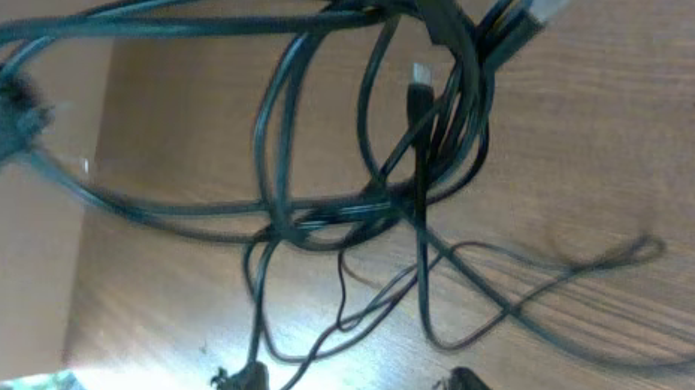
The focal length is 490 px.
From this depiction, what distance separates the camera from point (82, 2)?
0.865 m

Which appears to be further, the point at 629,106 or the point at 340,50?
the point at 340,50

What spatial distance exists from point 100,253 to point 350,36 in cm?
61.5

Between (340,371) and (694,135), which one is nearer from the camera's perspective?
(694,135)

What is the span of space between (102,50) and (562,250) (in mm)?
871

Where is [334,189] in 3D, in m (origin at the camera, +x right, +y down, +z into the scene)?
(-0.013, -0.006, 0.500)

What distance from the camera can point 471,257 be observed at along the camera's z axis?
1.277 feet

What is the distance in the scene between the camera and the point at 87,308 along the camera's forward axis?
87.0cm

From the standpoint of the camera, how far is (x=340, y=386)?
18.35 inches

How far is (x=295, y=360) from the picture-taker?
0.510 m

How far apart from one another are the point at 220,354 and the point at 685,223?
509 mm

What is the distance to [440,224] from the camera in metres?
0.413

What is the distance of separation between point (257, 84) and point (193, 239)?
0.228 m

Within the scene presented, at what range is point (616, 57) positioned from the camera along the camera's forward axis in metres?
0.334

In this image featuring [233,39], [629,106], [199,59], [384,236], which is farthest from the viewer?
[199,59]

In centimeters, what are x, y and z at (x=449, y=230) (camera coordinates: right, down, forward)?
(8.6, 3.0, 40.5)

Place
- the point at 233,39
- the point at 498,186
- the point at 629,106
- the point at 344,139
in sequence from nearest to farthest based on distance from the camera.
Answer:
the point at 629,106
the point at 498,186
the point at 344,139
the point at 233,39

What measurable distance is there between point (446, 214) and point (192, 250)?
1.283ft

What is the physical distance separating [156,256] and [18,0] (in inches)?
18.88

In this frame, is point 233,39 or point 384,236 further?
point 233,39

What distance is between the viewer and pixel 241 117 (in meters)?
0.619

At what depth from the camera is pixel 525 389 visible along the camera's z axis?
13.74 inches

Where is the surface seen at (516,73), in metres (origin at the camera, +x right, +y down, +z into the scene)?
(0.134, -0.095, 0.382)
